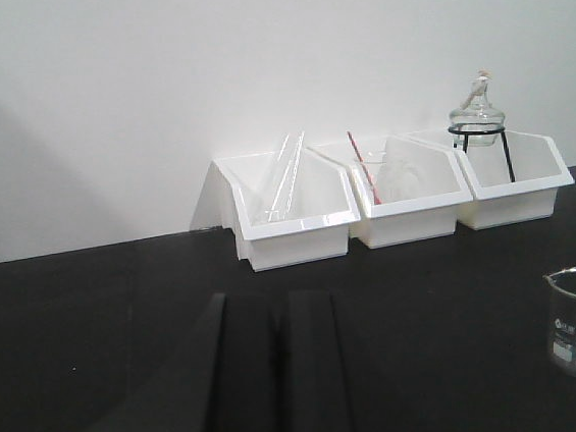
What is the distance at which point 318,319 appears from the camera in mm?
102

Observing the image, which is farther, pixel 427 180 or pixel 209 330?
pixel 427 180

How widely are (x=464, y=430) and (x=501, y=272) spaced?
0.272 metres

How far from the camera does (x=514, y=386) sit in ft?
1.327

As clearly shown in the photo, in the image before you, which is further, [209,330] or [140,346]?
[140,346]

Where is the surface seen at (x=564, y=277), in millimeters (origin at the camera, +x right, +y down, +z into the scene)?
(228, 51, 426)

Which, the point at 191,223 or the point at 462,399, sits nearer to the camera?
the point at 462,399

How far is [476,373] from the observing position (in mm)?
424

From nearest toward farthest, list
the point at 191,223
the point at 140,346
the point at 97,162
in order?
the point at 140,346
the point at 97,162
the point at 191,223

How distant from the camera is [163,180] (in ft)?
2.583

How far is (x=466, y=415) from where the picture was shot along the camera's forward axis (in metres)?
0.379

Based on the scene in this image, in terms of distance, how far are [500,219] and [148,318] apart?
0.496 m

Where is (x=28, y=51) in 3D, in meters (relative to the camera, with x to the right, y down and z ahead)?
(-0.359, -0.227, 0.684)

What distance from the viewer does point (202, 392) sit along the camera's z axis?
0.079 meters

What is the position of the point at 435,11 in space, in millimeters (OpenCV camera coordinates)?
(245, -339, 833)

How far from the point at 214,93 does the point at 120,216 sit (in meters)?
0.242

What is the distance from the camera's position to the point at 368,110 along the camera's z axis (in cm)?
85.2

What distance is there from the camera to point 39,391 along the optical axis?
445mm

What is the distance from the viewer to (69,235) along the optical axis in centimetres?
77.0

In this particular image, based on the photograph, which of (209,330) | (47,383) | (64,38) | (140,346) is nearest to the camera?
(209,330)

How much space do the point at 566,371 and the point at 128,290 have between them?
1.544 feet

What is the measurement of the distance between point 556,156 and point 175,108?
0.560 meters

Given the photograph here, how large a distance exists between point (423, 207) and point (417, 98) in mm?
288
